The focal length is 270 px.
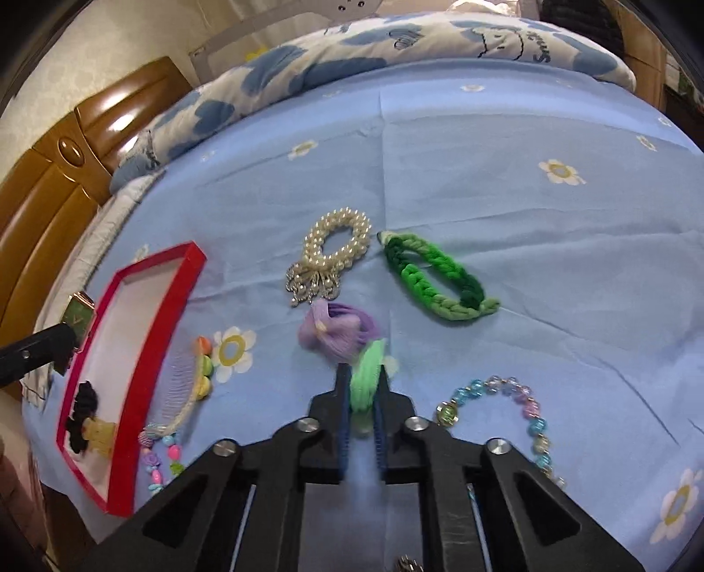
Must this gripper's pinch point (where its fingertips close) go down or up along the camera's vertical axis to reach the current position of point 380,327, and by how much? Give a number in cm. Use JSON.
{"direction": "up", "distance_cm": 2.2}

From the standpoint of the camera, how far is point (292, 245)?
227mm

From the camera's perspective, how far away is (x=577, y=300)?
5.06 inches

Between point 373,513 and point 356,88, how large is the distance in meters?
0.71

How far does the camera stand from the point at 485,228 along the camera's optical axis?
0.587 ft

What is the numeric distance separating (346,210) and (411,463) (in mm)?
194

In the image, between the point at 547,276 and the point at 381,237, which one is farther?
the point at 381,237

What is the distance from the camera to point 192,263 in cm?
24.3

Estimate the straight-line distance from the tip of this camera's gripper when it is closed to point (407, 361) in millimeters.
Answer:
30

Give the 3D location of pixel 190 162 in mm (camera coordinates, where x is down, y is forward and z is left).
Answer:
(-365, 540, 436)

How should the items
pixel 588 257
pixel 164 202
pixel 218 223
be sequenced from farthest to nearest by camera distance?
pixel 164 202
pixel 218 223
pixel 588 257

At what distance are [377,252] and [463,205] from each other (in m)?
0.08

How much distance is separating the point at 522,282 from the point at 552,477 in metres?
0.12

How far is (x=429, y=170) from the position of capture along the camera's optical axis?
0.761 ft

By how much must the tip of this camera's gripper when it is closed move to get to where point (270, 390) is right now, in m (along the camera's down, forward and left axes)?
(0.018, 0.026, 0.055)

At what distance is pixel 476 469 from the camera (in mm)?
65

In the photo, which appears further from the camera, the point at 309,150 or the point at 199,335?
the point at 309,150

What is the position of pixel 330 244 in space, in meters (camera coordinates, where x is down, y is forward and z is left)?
(-0.045, 0.210, 0.021)

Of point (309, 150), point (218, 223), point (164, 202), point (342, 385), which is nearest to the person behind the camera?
point (342, 385)

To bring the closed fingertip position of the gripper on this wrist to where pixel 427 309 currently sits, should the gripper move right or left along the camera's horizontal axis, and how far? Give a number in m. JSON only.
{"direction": "right", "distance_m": 0.041}

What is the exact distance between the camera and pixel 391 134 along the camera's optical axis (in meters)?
0.29

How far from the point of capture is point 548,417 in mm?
102

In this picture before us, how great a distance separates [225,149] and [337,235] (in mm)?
478

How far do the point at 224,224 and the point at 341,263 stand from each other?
0.19 metres

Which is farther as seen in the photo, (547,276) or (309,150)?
(309,150)

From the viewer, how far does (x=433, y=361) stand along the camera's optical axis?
0.14m

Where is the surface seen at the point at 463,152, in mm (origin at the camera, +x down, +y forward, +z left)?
(-157, 238, -110)
